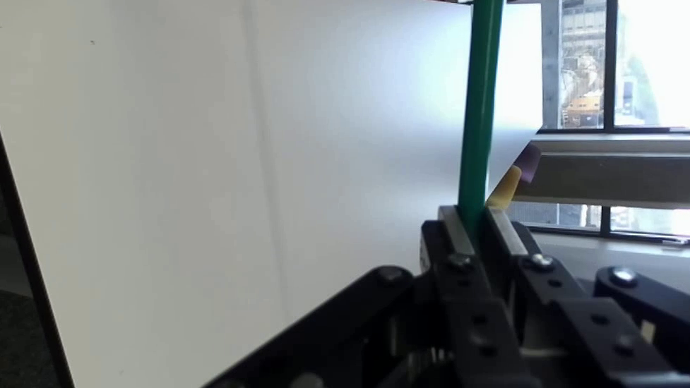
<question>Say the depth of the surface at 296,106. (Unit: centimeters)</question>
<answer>roughly 81.1 cm</answer>
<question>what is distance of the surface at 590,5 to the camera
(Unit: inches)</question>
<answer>roughly 123.9 in</answer>
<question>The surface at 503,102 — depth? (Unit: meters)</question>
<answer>roughly 2.066 m</answer>
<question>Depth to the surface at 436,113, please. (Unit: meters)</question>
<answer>roughly 1.369 m</answer>
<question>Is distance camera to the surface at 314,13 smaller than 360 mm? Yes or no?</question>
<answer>no</answer>
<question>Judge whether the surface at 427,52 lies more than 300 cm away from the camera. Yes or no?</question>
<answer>no</answer>
